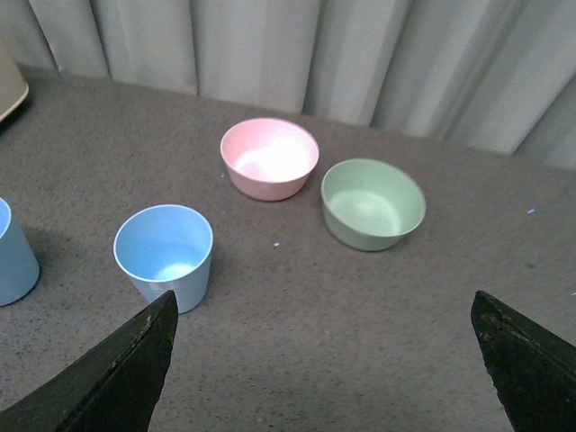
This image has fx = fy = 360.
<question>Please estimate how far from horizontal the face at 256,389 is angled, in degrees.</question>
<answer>about 0 degrees</answer>
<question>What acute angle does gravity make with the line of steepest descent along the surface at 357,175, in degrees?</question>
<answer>about 20 degrees</answer>
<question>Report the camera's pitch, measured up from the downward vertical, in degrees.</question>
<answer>about 41 degrees</answer>
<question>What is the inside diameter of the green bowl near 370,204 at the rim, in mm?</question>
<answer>about 109mm</answer>
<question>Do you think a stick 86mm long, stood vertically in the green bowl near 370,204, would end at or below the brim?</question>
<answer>no</answer>
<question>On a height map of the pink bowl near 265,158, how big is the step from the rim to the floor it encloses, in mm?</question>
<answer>about 43mm</answer>
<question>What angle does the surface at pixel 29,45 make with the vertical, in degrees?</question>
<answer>about 6 degrees</answer>
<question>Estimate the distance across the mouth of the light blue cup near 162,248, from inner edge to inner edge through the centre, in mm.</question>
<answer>about 71mm</answer>
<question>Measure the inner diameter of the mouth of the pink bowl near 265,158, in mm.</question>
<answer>about 113mm</answer>
